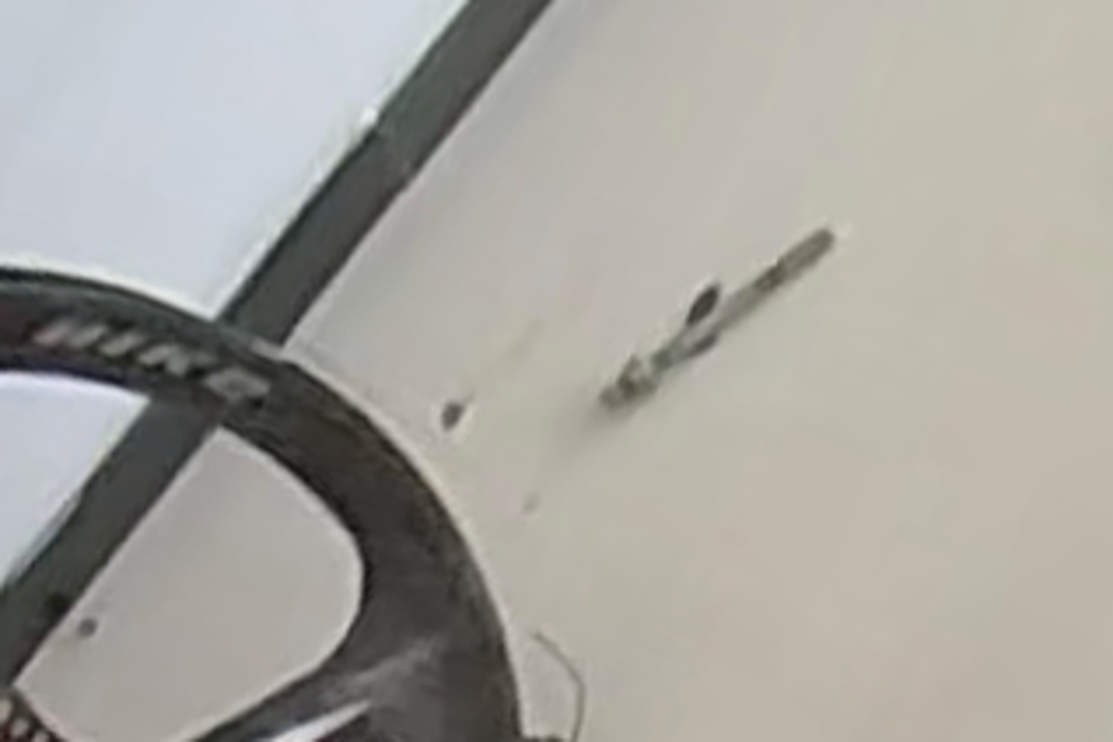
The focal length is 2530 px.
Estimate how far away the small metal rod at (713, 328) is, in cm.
99.9
